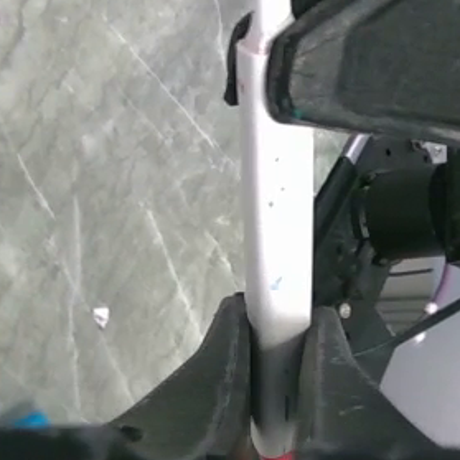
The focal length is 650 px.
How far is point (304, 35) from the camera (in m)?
0.095
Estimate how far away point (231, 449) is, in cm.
8.3
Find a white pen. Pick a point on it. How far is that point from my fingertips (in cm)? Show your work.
Where the fingertips would meet: pixel (290, 318), depth: about 14.9 cm
White pen: pixel (279, 150), depth: about 10.7 cm
Forward = object depth - fingertip depth = 10.7 - 14.9 = -4.2 cm
Right of the fingertips: about 0.0 cm
Down from the fingertips: about -3.3 cm
Straight-line distance = sqrt(forward^2 + right^2 + down^2) = sqrt((-4.2)^2 + 0.0^2 + (-3.3)^2) = 5.3 cm
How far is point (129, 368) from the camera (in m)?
0.306
